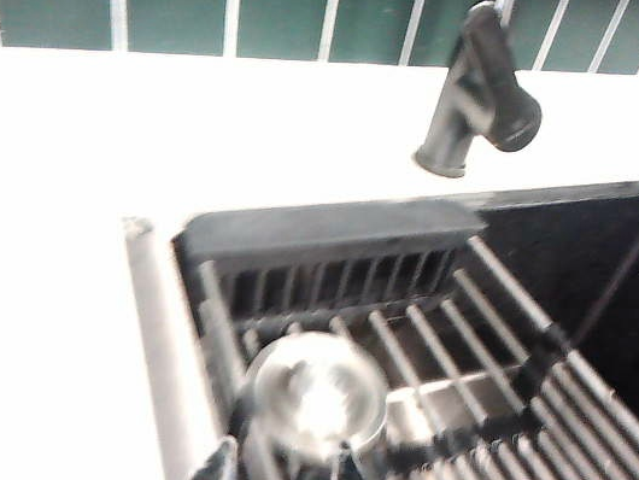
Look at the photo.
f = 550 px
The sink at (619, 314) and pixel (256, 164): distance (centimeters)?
I get 39.7 centimeters.

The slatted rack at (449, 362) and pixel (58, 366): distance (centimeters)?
I get 24.3 centimeters.

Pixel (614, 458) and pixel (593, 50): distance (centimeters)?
I get 42.2 centimeters.

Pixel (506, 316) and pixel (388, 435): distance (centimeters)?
I get 11.6 centimeters.

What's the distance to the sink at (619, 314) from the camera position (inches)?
It's roughly 21.5 inches from the lens.

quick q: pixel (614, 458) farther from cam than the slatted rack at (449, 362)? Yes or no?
No

